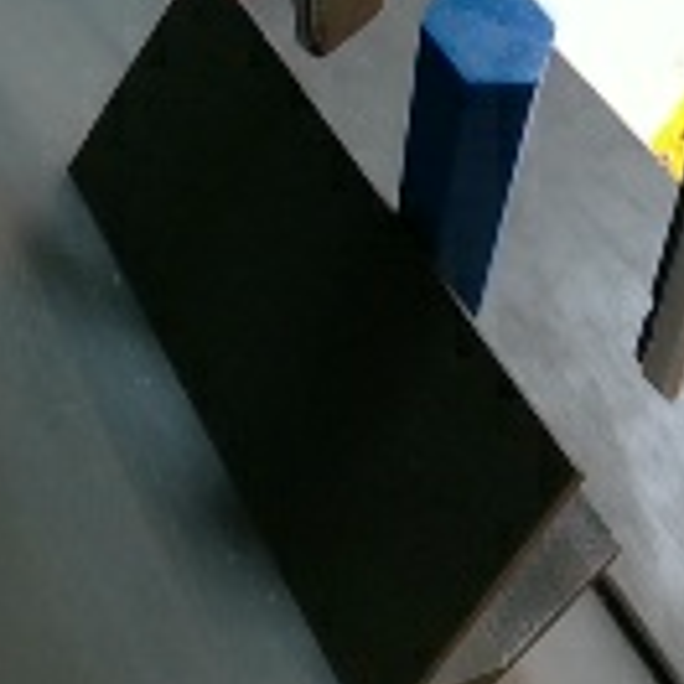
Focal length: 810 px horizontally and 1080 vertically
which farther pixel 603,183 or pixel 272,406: pixel 603,183
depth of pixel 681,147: 20.8 inches
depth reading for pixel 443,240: 5.8 inches
